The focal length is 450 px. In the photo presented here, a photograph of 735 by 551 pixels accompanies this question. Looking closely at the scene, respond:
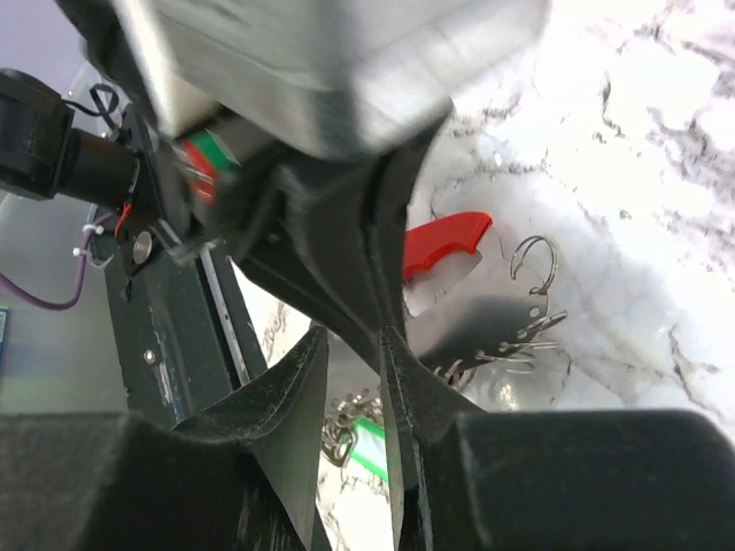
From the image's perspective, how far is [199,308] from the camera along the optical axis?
353 millimetres

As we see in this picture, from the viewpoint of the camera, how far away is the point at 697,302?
0.546ft

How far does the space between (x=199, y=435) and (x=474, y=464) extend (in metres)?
0.045

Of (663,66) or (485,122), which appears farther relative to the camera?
(485,122)

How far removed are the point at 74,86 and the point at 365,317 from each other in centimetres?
68.1

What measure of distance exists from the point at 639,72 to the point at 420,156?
0.451ft

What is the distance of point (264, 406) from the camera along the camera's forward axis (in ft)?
0.272

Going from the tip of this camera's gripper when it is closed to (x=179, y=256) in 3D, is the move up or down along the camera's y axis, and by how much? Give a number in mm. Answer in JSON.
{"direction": "up", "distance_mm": 27}

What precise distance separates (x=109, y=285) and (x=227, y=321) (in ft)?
0.621

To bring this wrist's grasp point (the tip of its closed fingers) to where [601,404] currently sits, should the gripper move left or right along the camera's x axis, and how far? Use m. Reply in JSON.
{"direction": "right", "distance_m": 0.098}

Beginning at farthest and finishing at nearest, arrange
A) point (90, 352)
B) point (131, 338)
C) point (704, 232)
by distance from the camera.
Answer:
point (90, 352) → point (131, 338) → point (704, 232)

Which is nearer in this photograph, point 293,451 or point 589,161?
point 293,451

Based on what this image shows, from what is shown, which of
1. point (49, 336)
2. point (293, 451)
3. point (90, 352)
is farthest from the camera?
point (49, 336)

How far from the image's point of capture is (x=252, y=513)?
62mm

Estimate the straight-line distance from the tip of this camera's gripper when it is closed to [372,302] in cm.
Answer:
1.4

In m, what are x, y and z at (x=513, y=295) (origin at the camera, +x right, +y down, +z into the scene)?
(0.063, 0.008, 0.197)

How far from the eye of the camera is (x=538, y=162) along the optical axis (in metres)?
0.213

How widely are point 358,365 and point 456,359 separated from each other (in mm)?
69

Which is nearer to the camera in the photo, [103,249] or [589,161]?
[589,161]

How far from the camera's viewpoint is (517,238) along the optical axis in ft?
0.696

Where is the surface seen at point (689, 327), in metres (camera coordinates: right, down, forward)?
(0.119, 0.019, 0.167)

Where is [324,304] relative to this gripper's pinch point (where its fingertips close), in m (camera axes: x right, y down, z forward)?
(-0.011, -0.010, 0.018)

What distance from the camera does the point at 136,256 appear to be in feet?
1.354

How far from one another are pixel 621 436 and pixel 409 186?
0.105 metres

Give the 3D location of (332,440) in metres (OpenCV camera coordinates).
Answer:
(-0.021, 0.089, 0.247)

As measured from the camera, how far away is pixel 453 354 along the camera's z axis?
7.56 inches

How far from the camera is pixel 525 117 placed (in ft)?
0.724
